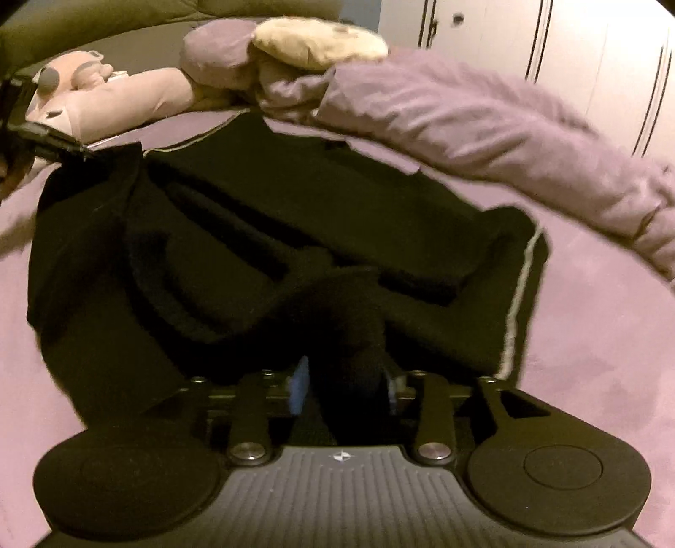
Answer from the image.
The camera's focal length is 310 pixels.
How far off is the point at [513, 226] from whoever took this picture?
0.259 m

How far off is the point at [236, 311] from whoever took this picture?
0.173 m

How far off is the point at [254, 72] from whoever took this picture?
0.591 m

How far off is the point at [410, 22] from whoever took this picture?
1.681 m

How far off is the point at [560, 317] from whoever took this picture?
0.241 m

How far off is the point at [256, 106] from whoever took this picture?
0.673 m

